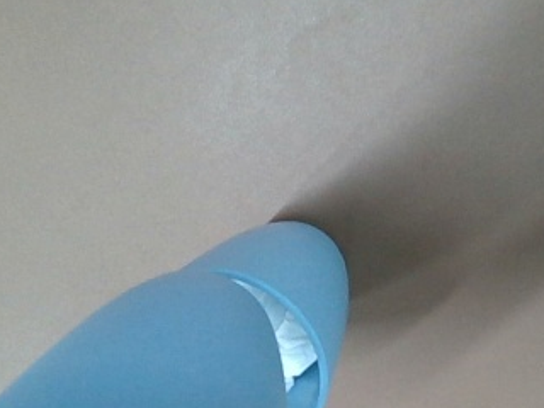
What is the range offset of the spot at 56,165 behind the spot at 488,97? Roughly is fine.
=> about 7 cm
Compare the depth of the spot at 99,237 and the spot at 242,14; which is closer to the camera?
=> the spot at 242,14
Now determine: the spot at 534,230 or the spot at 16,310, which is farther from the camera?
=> the spot at 16,310
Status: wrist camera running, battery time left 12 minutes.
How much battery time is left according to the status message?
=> 12 minutes
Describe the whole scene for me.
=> Smooth, rounded blue shapes come in from the bottom left, over a plain greyish-beige surface. One has a curved rim with an opening behind it, and something pale is tucked inside. A soft shadow spreads out to the right, and the rest of the surface is empty.
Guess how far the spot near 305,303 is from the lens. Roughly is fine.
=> about 24 cm
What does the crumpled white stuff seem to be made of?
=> It looks like thin paper or tissue.
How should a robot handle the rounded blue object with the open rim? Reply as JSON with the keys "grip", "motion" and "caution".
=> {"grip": "light, even pressure on the smooth outer sides", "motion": "slow and steady, without sudden tilting", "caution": "avoid spilling or snagging what is inside the opening"}
